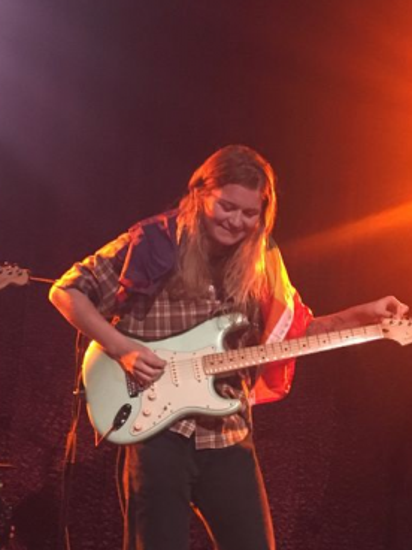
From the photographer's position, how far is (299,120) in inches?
208

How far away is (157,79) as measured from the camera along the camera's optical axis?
502 centimetres

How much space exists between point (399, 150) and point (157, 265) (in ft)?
10.6

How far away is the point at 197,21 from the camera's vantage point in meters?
5.09

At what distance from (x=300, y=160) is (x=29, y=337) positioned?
1.97m

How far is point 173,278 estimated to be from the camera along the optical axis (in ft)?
8.73

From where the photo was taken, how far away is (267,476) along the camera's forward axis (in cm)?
474

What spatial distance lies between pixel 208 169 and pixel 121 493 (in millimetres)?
1058

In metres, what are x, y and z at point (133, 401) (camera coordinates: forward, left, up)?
(2.52, 0.22, -0.38)

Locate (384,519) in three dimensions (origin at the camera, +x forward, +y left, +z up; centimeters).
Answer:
(491, -106, -145)

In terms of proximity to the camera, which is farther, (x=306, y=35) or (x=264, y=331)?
(x=306, y=35)

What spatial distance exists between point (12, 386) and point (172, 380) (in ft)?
6.88

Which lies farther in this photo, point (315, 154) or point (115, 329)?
point (315, 154)

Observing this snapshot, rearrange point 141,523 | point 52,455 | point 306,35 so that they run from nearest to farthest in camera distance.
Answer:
point 141,523
point 52,455
point 306,35

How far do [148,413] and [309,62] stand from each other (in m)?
3.39

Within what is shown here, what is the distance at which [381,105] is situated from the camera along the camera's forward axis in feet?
17.7

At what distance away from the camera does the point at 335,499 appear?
4871 mm

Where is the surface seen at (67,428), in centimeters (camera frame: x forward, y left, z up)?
(448, 74, -81)

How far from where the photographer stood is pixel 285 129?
523cm

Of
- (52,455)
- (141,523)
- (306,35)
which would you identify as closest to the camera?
(141,523)

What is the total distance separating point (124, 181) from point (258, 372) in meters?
2.26

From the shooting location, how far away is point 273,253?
283 centimetres

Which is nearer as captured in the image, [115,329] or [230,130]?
[115,329]
